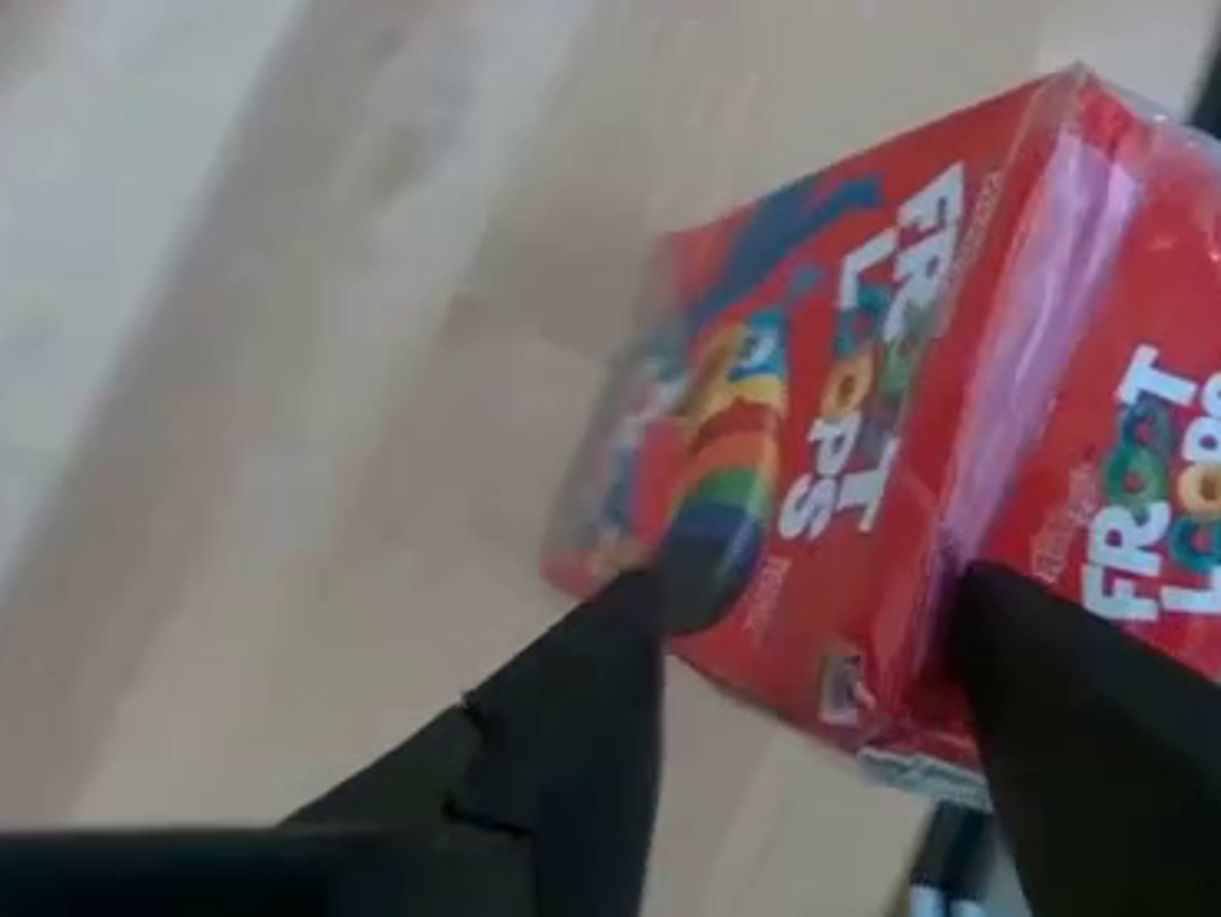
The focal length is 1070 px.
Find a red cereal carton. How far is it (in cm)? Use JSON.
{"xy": [944, 405], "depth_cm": 10.3}
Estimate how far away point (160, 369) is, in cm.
18.1
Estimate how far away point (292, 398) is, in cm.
18.7
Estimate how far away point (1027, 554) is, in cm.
10.5
